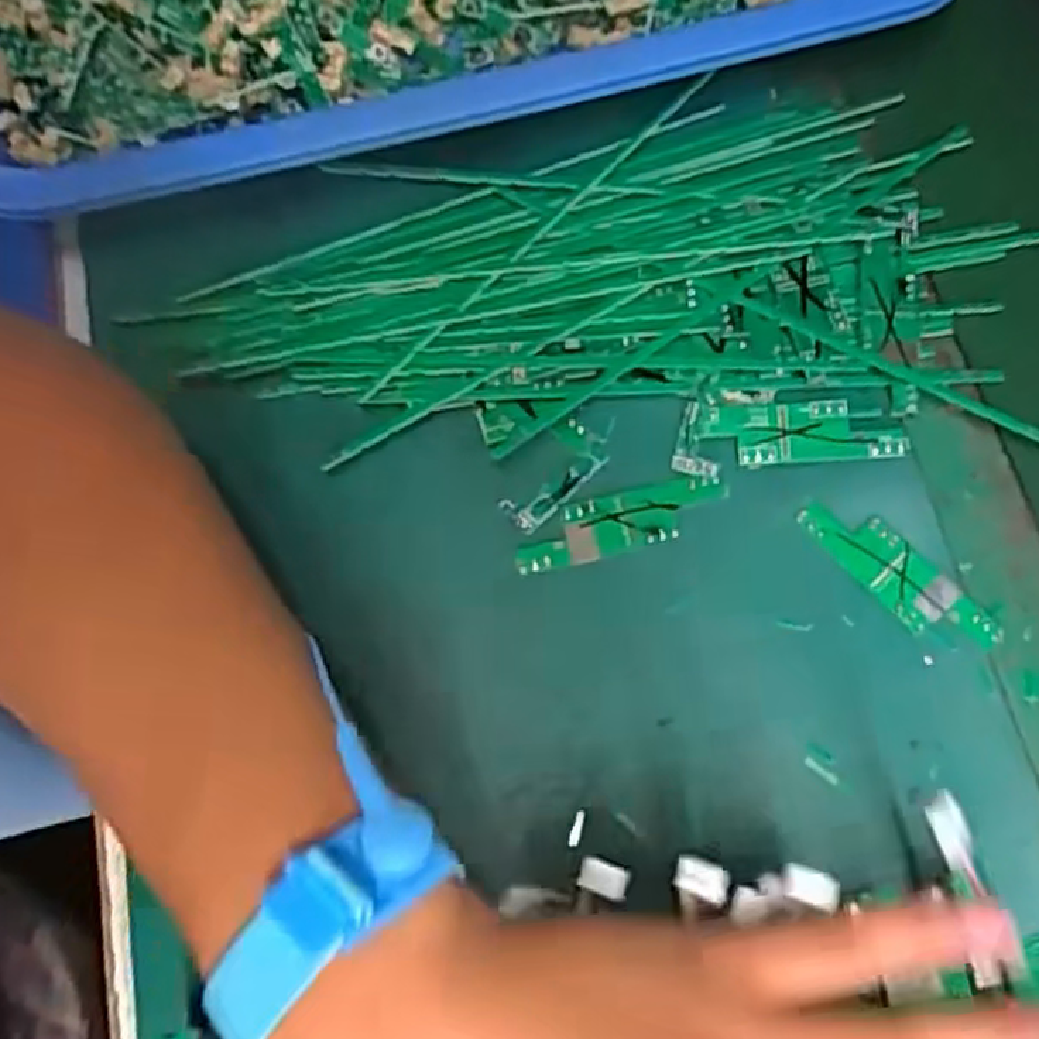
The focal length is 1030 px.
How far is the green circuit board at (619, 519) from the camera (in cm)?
38.6
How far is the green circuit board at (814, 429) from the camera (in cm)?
39.5
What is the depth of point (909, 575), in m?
0.374
